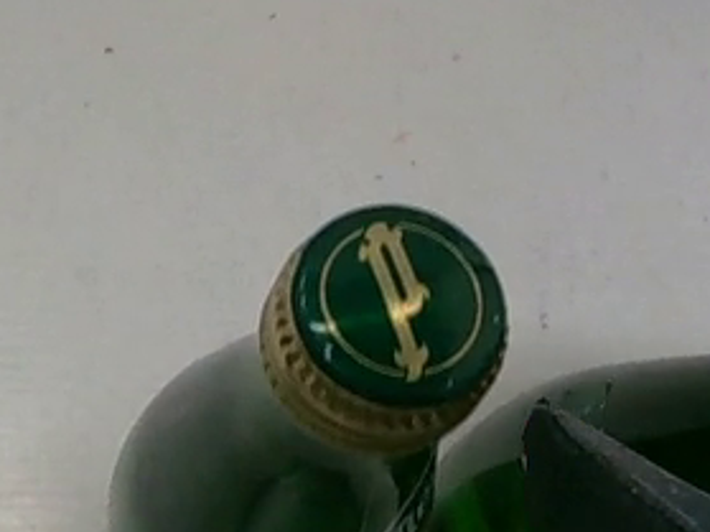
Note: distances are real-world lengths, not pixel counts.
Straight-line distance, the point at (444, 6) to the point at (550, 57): 4.3 cm.
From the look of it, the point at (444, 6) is 37.4 cm from the camera.
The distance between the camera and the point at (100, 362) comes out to 29.1 cm.
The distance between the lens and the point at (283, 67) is 34.8 cm.
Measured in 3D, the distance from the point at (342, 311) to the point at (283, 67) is 25.1 cm.
